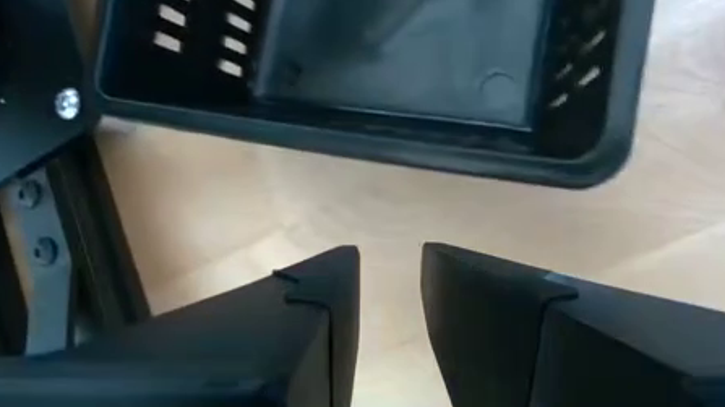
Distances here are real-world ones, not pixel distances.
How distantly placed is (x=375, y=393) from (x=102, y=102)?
118 millimetres

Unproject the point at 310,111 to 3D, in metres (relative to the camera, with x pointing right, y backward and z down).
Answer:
(-0.018, -0.178, -0.032)

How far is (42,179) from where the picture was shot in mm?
174

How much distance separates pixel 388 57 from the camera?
17.6 cm

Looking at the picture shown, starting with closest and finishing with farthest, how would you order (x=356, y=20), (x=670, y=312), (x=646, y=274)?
(x=670, y=312)
(x=646, y=274)
(x=356, y=20)

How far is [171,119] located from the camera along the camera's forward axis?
0.428 feet

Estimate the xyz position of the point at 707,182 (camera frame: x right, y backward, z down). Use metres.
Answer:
(0.092, -0.144, -0.006)

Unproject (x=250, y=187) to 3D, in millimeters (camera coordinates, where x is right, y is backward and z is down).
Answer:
(-41, -187, -6)

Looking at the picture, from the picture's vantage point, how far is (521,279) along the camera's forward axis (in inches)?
2.77

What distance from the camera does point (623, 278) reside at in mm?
149

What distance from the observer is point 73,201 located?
0.180 metres

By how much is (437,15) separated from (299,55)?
0.050 meters

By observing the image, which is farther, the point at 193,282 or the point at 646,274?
the point at 193,282

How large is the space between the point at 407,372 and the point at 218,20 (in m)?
0.130

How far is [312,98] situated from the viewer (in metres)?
0.184

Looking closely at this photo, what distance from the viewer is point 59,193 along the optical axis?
0.175m

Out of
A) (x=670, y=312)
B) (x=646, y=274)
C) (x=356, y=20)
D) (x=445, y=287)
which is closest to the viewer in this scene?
(x=670, y=312)

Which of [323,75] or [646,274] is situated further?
[323,75]

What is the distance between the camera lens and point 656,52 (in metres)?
0.150

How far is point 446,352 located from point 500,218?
77mm

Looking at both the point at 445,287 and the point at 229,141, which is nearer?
the point at 445,287

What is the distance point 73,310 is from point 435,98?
141 millimetres
